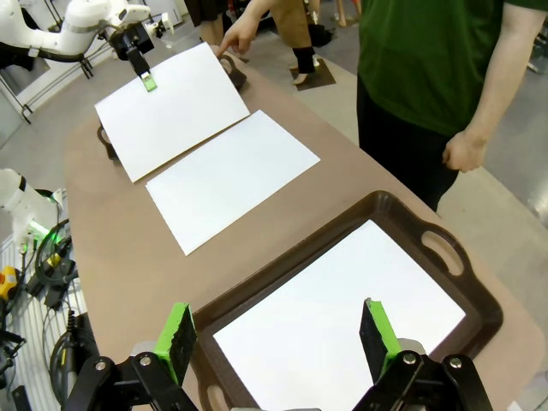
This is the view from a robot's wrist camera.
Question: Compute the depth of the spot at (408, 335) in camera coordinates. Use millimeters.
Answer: approximately 366 mm

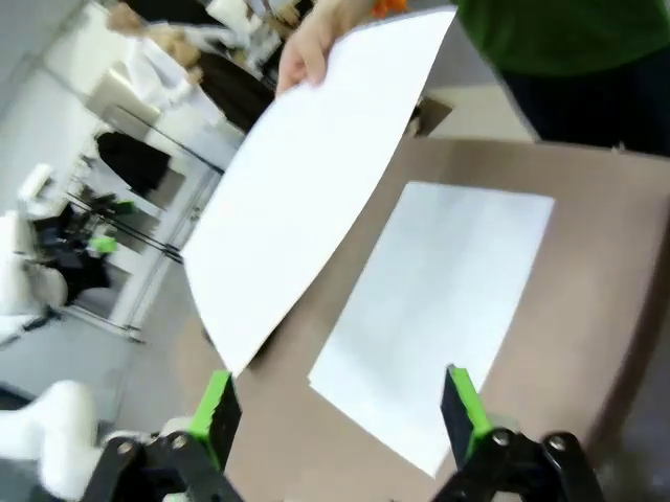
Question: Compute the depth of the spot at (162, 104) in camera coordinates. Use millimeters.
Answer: approximately 1735 mm

